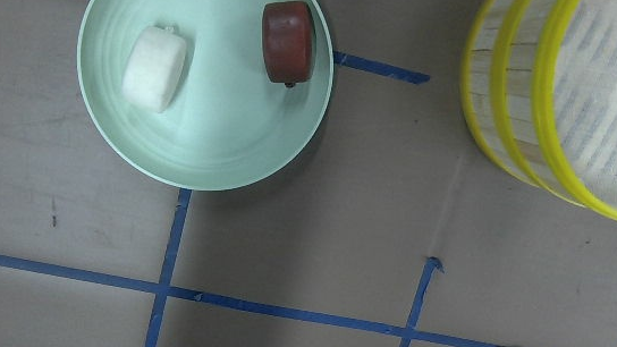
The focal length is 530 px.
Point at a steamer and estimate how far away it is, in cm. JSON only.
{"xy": [541, 60], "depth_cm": 34.9}
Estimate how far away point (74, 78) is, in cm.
43.4
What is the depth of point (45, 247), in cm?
47.1
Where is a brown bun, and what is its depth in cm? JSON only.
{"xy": [290, 42], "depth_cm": 40.3}
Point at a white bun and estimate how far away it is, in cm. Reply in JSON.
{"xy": [157, 68], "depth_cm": 39.9}
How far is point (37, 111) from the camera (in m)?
0.438
